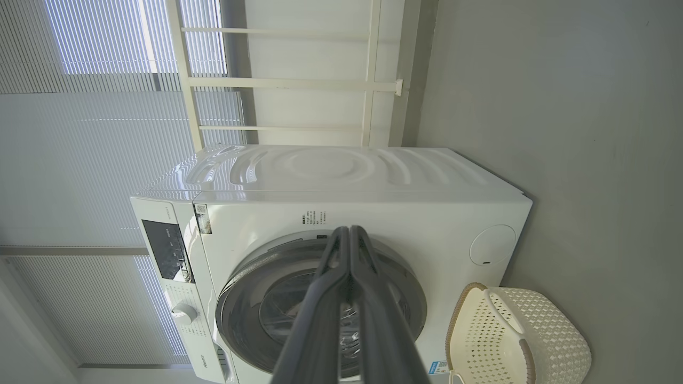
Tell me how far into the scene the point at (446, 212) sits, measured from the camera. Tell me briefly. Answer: Around 50.8 centimeters.
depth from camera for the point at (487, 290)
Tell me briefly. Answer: About 47.1 centimeters from the camera.
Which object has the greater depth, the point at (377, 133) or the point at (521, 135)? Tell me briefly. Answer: The point at (377, 133), I'd say.
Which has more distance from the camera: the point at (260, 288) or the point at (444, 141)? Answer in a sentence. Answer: The farther one is the point at (444, 141).
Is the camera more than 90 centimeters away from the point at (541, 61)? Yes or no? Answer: no
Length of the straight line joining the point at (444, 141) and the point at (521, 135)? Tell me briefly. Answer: Around 39.6 centimeters, point to point.
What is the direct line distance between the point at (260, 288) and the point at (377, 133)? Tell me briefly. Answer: Just about 99.3 centimeters.
